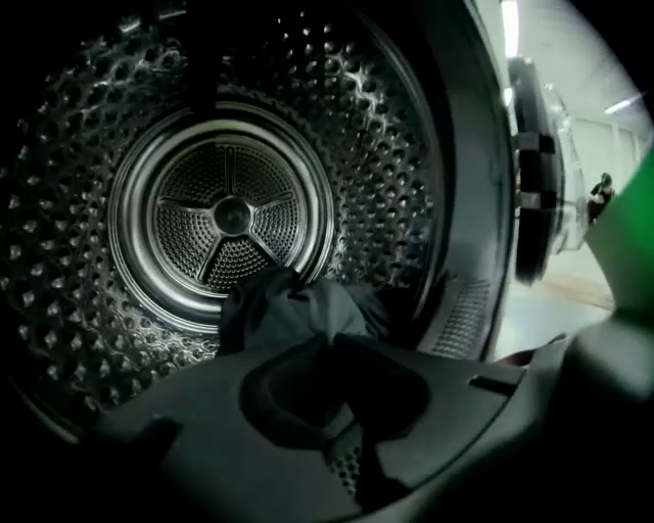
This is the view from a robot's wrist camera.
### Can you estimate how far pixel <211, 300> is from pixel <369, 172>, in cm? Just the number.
51.5

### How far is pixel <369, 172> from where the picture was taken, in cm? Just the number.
34.4

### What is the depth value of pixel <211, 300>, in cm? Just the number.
33.2

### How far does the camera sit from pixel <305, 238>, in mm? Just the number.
472

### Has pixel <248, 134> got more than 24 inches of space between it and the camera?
no

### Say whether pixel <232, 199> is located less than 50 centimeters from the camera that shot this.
yes

